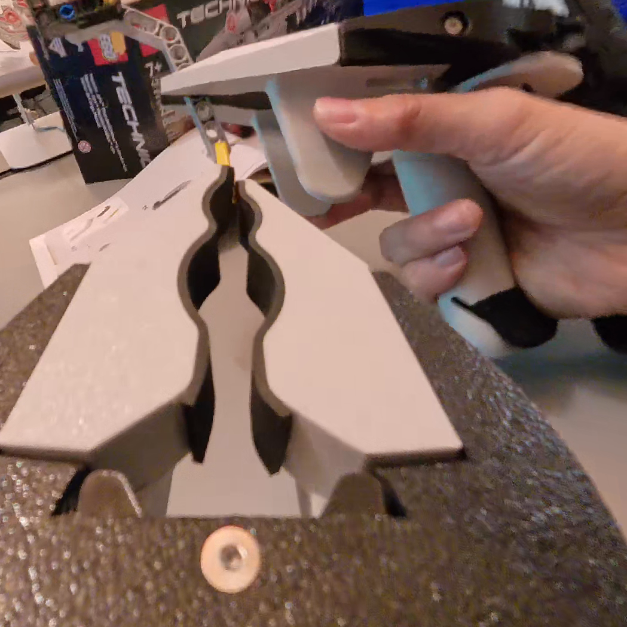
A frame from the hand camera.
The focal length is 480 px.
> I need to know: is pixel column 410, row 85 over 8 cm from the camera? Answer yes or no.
yes
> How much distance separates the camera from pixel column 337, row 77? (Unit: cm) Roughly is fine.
about 16 cm
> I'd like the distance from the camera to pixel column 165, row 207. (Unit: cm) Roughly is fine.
about 11 cm
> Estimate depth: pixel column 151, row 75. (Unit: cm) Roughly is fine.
about 33 cm
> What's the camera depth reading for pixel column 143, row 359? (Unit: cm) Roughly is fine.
about 8 cm
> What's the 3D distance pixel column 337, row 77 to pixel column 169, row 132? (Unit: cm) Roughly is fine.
about 26 cm
